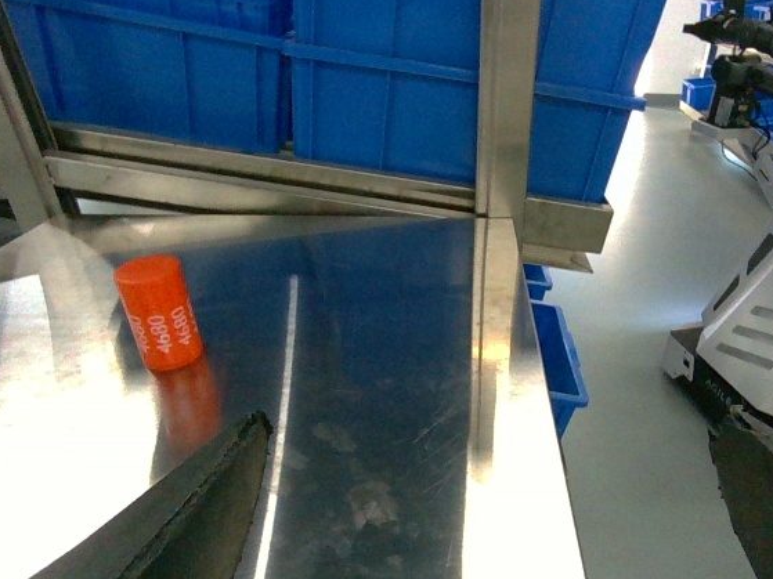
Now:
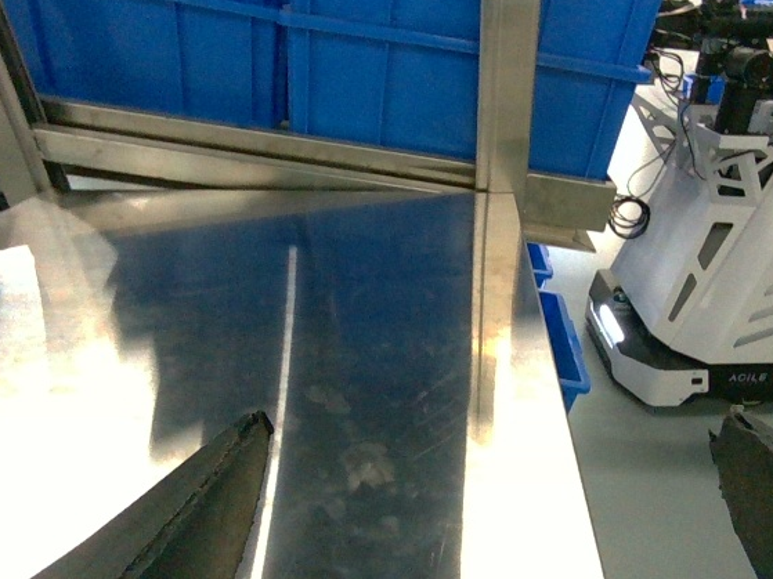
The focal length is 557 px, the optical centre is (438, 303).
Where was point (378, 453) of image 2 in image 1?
[382, 492]
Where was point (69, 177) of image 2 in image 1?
[79, 202]
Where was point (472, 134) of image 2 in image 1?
[472, 160]
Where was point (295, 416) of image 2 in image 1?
[302, 453]
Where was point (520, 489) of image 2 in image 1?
[517, 528]
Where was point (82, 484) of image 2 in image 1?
[102, 523]
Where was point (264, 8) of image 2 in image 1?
[269, 37]
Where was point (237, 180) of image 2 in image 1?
[242, 205]
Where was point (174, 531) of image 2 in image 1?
on the gripper
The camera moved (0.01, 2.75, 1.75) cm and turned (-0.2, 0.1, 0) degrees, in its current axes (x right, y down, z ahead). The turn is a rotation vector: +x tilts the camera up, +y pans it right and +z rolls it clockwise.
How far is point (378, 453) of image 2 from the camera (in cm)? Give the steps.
In image 1: (382, 492)
Lens distortion: small
With the camera's turn undone = (382, 492) rotated by (0.2, -0.1, 0) degrees = (381, 490)
Disparity in y = 490 - 453 = 37 px
Pixels from centre = 490 - 303 = 187 px
Depth = (focal length * move down - pixels from centre * move ahead) / disparity = (557 * 2.75 - 187 * 1.75) / 37 = (1531.75 - 327.25) / 37 = 1204.5 / 37 = 32.6 cm
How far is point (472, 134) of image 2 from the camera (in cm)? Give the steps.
In image 1: (472, 160)
Lens distortion: small
With the camera's turn undone = (472, 160) rotated by (0.2, -0.1, 0) degrees = (471, 158)
Disparity in y = 158 - 134 = 24 px
Pixels from centre = 158 - 303 = -145 px
Depth = (focal length * move down - pixels from centre * move ahead) / disparity = (557 * 2.75 - (-145) * 1.75) / 24 = (1531.75 - (-253.75)) / 24 = 1785.5 / 24 = 74.4 cm
